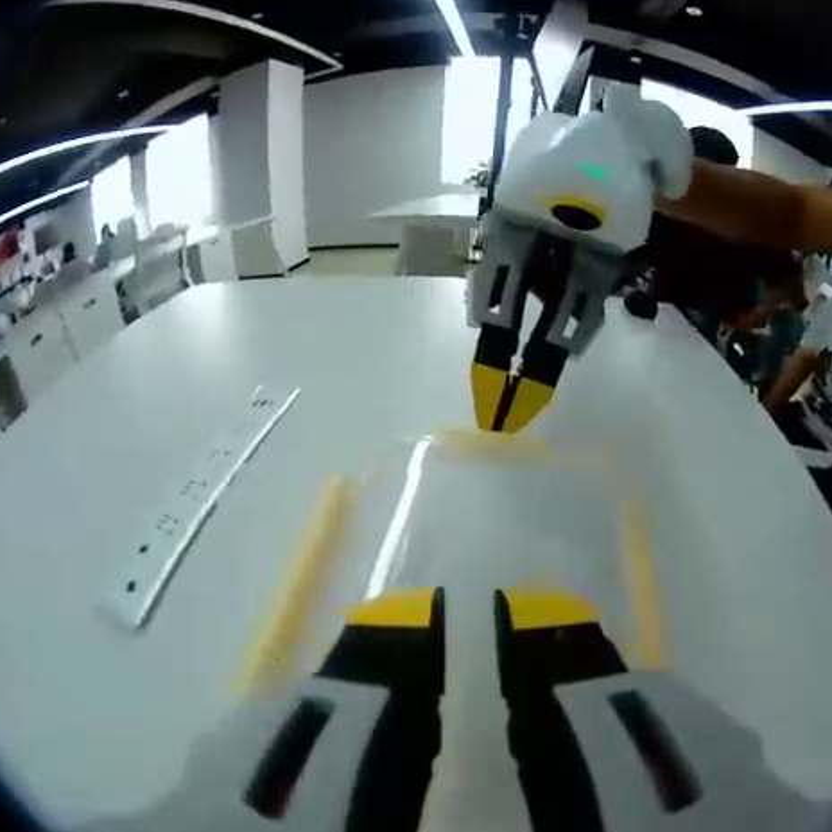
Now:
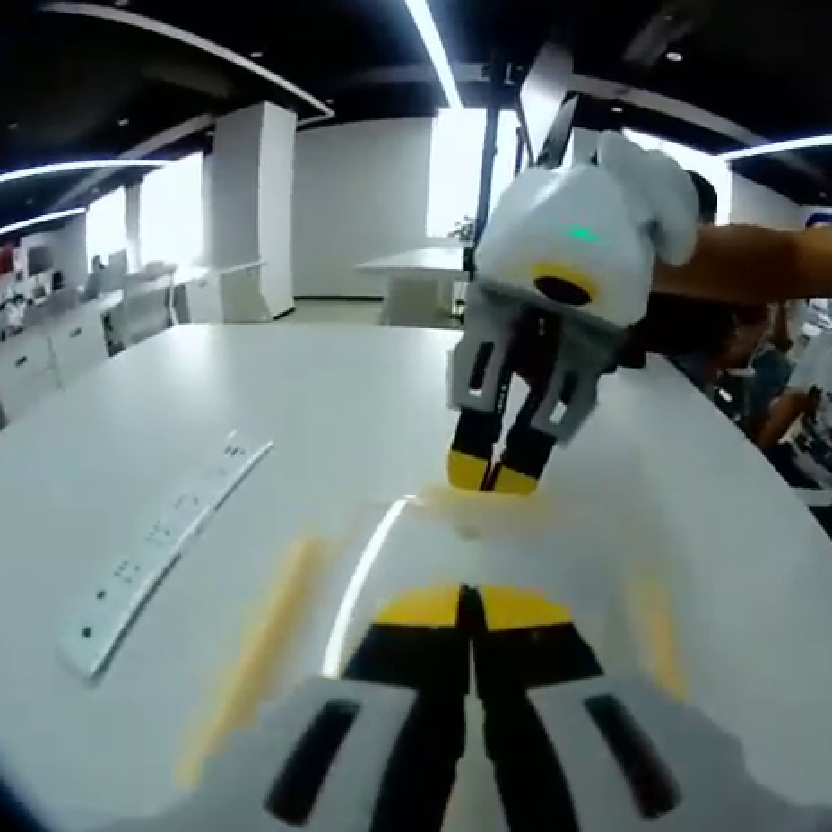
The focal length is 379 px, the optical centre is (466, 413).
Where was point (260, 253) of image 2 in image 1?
[272, 208]
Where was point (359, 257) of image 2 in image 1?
[372, 206]
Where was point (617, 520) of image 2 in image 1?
[622, 464]
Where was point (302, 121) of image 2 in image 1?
[309, 75]
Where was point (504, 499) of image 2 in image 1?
[517, 438]
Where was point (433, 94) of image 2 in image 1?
[443, 43]
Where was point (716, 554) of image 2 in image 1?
[714, 503]
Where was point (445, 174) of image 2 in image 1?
[458, 122]
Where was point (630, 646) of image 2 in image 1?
[628, 582]
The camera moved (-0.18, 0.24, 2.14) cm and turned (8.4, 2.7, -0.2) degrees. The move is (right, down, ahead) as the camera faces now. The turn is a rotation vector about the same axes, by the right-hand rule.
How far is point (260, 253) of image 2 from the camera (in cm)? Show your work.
Same point in image 1: (272, 208)
Lens distortion: too large to triangulate
Depth by eye ≈ 344.9 cm
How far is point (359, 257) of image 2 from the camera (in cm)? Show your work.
Same point in image 1: (372, 206)
Lens distortion: too large to triangulate
Depth by eye ≈ 452.6 cm
